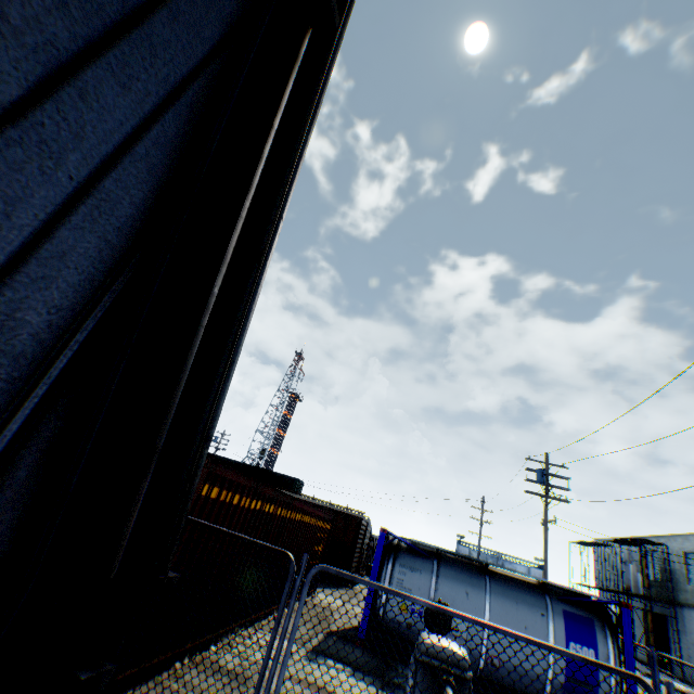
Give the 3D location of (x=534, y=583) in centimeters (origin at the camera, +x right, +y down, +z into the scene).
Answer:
(557, 706, 1034)

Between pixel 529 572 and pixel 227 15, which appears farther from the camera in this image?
pixel 529 572

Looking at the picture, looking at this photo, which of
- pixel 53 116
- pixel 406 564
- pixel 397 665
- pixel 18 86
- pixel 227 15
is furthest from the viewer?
pixel 406 564

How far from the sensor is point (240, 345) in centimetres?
258

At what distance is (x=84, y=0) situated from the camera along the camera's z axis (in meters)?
1.56

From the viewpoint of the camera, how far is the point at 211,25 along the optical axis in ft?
7.50

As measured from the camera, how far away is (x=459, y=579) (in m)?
10.3

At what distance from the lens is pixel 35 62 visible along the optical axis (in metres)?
1.43

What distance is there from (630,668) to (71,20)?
14627 millimetres

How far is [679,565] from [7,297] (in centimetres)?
4348

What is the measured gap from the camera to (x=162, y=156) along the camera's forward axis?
2092 millimetres

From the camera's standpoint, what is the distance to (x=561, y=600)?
32.4 feet

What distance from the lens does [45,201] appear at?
61.0 inches

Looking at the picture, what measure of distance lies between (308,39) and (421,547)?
497 inches

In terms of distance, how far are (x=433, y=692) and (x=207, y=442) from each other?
6641 millimetres

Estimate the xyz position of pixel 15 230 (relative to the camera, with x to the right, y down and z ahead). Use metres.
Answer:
(-1.40, -0.49, 1.47)

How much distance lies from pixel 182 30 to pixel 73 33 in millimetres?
768

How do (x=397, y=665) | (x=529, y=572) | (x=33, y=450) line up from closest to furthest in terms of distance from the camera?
(x=33, y=450), (x=397, y=665), (x=529, y=572)

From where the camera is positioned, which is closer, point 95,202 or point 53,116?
point 53,116

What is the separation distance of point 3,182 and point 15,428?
1066 mm

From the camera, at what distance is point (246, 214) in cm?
279

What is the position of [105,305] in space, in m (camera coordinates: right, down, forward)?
(-1.33, -0.23, 1.91)

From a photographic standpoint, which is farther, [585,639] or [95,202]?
[585,639]
